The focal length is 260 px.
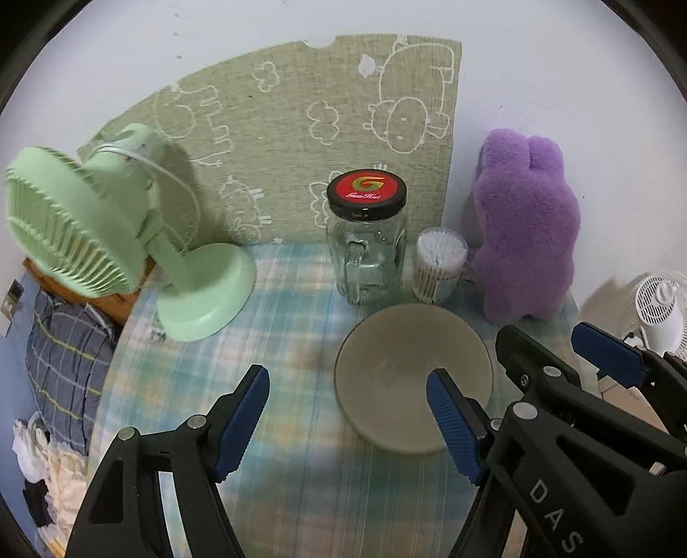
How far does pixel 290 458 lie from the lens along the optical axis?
0.218 meters

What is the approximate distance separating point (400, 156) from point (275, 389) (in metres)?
0.295

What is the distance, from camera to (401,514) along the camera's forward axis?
0.583ft

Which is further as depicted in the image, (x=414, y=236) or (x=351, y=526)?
(x=414, y=236)

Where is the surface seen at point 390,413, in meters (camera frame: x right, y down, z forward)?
(0.035, 0.089, 0.192)

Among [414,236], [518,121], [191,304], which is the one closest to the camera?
[518,121]

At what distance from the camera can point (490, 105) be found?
193mm

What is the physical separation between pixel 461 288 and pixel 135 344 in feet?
1.566

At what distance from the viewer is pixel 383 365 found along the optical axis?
229 mm

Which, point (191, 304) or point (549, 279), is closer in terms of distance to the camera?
point (549, 279)

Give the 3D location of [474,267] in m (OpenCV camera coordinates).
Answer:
(0.140, -0.036, 0.264)

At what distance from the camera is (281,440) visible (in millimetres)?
230

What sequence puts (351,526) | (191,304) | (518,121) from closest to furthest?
1. (351,526)
2. (518,121)
3. (191,304)

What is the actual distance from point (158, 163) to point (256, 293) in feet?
0.711

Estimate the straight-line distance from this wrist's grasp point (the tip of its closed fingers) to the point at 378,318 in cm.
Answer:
9.6

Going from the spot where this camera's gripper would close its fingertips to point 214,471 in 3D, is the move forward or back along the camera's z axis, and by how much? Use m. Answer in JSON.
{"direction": "back", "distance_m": 0.073}

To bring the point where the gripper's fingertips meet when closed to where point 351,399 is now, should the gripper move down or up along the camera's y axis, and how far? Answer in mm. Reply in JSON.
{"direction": "down", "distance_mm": 41}

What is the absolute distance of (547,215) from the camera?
0.646ft

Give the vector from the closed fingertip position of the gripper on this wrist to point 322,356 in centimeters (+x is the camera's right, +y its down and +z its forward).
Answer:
(-2.6, 2.7, 14.9)

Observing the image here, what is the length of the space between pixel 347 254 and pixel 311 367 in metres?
0.125

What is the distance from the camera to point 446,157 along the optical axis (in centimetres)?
26.1

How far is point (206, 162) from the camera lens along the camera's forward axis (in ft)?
0.927

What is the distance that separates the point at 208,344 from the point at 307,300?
0.142 meters

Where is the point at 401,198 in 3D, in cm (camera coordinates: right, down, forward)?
(4.6, -8.4, 20.5)

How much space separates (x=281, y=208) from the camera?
34.8cm

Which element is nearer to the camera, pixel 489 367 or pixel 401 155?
pixel 489 367

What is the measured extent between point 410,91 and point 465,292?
24.4 cm
